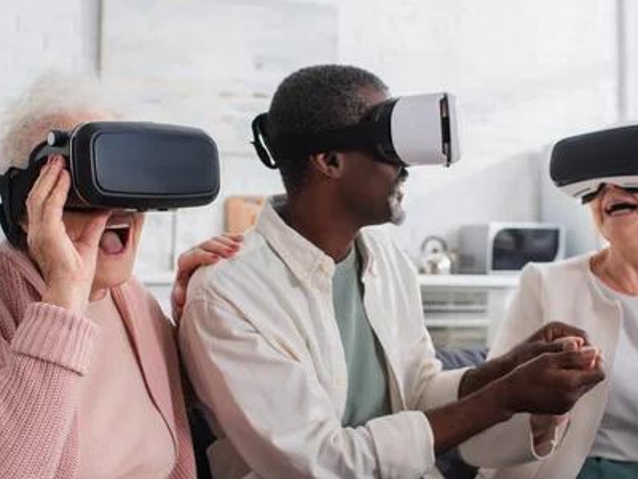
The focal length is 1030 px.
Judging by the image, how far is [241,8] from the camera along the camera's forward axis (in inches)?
188

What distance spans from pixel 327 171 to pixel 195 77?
3.09m

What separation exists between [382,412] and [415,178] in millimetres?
3459

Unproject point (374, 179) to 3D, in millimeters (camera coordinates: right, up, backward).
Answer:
(90, 98, -1694)

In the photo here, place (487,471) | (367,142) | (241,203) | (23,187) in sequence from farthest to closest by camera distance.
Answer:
(241,203)
(487,471)
(367,142)
(23,187)

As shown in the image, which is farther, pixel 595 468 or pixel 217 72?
pixel 217 72

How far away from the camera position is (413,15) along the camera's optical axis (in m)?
5.15

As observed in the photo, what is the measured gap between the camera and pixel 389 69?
5106 mm

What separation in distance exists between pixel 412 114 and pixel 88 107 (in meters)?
0.49

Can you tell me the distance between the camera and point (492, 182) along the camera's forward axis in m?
5.29

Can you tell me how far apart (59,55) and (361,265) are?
3.03 m

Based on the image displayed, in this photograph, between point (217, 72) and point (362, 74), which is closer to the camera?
point (362, 74)

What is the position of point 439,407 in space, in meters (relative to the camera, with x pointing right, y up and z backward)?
(0.19, -0.26, -1.60)

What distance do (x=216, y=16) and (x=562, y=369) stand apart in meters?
3.50

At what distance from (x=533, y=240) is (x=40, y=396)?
3.94 meters

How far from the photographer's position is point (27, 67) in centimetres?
440

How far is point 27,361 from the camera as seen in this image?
123cm

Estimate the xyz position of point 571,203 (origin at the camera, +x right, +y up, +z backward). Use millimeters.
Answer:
(1255, 179, -5083)

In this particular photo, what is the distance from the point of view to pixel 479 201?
5.27 m

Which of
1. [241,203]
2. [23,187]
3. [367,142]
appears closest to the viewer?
[23,187]

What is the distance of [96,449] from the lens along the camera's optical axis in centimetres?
137

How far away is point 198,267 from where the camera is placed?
5.48ft

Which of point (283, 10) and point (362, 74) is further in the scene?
point (283, 10)
